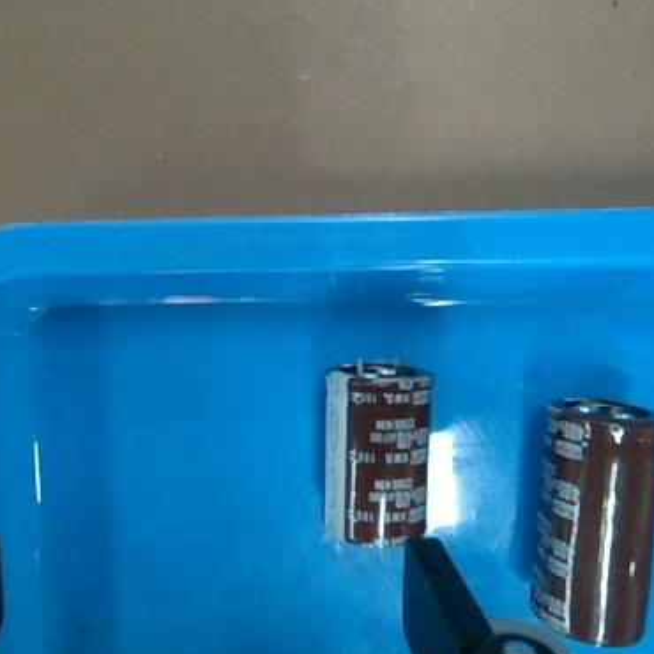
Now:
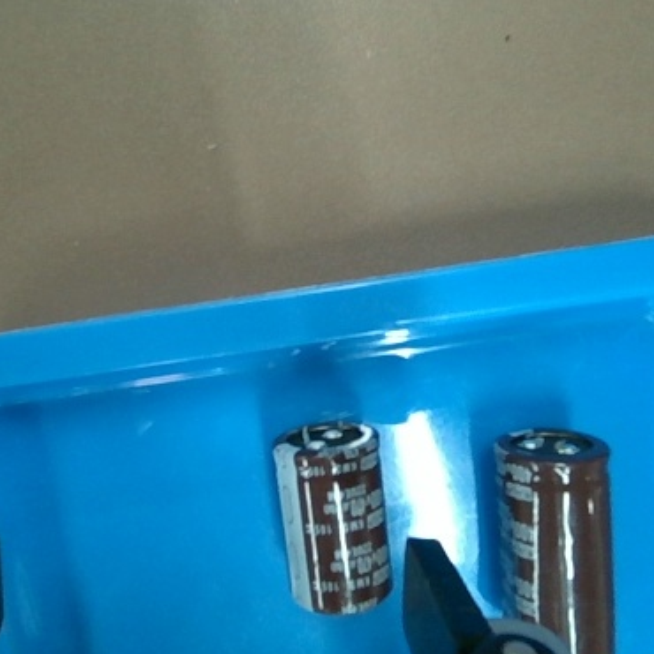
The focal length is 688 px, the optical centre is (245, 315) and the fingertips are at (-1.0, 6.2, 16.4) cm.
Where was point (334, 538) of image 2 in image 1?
[376, 467]
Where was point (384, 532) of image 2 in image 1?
[425, 473]
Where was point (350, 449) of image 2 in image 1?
[405, 381]
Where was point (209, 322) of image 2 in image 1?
[283, 234]
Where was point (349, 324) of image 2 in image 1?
[416, 257]
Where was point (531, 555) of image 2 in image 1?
[571, 515]
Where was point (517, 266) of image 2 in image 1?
[593, 218]
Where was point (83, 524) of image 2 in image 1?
[127, 433]
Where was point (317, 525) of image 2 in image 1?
[360, 453]
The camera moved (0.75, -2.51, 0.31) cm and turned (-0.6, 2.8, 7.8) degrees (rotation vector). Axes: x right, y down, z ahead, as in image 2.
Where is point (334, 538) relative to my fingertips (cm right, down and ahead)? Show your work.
Same point in image 1: (376, 467)
Lens distortion: small
With the camera's turn undone = (376, 467) rotated by (0.6, -2.8, -7.8) degrees = (360, 442)
Shift in y = 442 - 538 = -96 px
Pixels from centre = 442 - 315 = 127 px
Depth = (focal length * move down - pixels from centre * move ahead) / shift = (688 * (-2.51) - 127 * 0.31) / (-96) = (-1726.88 - 39.37) / (-96) = -1766.25 / (-96) = 18.4 cm
Right of the camera = (x - centre x) * depth / focal length = (334 - 245) * 18.4 / 688 = 2.4 cm
Down from the camera = (y - centre y) * depth / focal length = (538 - 315) * 18.4 / 688 = 6.0 cm
From the fingertips = (right, down, depth) - fingertips = (2.4, 6.0, 18.4) - (-1.0, 6.2, 16.4) = (3.4, -0.2, 2.0) cm
Between the fingers? no
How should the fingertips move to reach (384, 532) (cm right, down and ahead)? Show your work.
Same point in image 1: (425, 473)
Lens distortion: small
With the camera's turn undone = (425, 473) rotated by (0.6, -2.8, -7.8) degrees = (408, 440)
Shift in y = 440 - 532 = -92 px
Pixels from centre = 440 - 315 = 125 px
Depth = (focal length * move down - pixels from centre * move ahead) / shift = (688 * (-2.51) - 125 * 0.31) / (-92) = (-1726.88 - 38.75) / (-92) = -1765.63 / (-92) = 19.2 cm
Right of the camera = (x - centre x) * depth / focal length = (384 - 245) * 19.2 / 688 = 3.9 cm
Down from the camera = (y - centre y) * depth / focal length = (532 - 315) * 19.2 / 688 = 6.1 cm
From the fingertips = (right, down, depth) - fingertips = (3.9, 6.1, 19.2) - (-1.0, 6.2, 16.4) = (4.9, -0.1, 2.8) cm
Between the fingers? no
